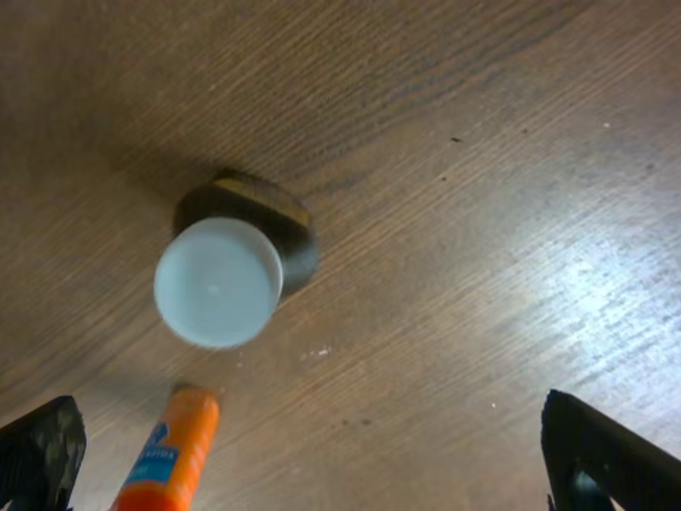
Do you know how wide the white cap is? Reply in plain English.
0.029 m

